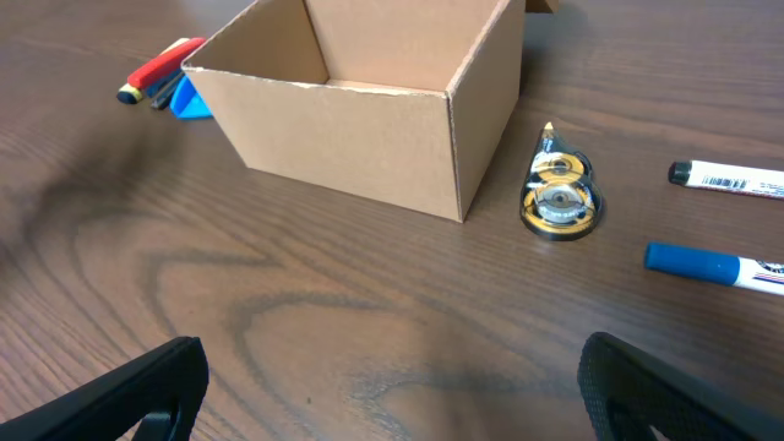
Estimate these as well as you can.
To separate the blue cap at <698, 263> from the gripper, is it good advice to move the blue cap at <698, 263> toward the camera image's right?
yes
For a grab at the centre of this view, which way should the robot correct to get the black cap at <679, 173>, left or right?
right
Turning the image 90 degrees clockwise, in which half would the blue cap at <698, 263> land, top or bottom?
bottom
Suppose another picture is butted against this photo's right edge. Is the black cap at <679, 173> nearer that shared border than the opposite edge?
yes
